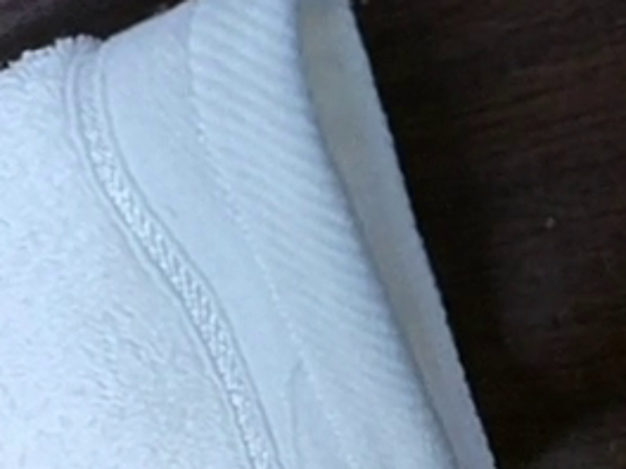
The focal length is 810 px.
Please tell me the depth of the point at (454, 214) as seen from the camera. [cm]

9.4 centimeters

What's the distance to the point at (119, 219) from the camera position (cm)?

10.0 centimeters

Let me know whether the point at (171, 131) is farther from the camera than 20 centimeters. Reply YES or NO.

NO

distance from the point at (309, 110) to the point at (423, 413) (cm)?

3.4 centimeters

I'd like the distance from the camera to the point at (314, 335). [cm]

8.7 centimeters

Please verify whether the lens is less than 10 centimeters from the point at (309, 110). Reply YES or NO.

YES

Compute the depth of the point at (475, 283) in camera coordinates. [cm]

9.4 centimeters

